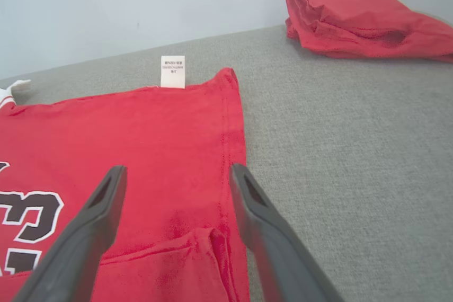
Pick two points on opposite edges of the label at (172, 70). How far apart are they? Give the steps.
True size: about 3.2 cm
Opposite edges: (172, 55), (172, 87)
Apparent size = 87 - 55 = 32 px
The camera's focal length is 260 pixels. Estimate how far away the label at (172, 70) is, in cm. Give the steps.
Distance = focal length * true size / apparent size = 260 * 3.2 / 32 = 26.0 cm
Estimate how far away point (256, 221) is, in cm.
8.2
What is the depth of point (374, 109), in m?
0.218
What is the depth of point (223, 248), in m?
0.155
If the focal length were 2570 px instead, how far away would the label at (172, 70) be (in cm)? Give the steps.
Distance = focal length * true size / apparent size = 2570 * 3.2 / 32 = 257.0 cm
